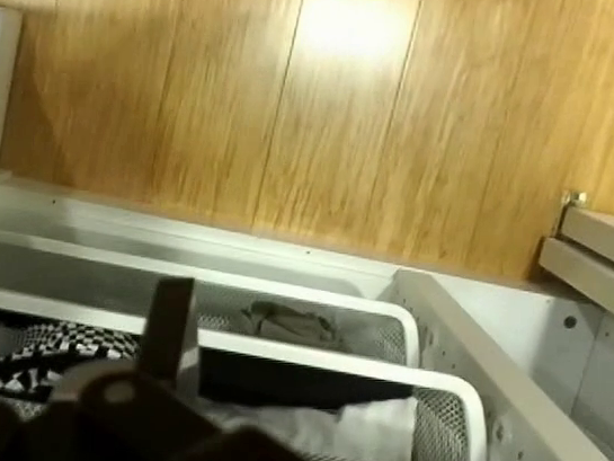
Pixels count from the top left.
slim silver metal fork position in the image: not in frame
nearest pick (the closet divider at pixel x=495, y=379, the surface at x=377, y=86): the closet divider at pixel x=495, y=379
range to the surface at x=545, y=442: 0.524 m
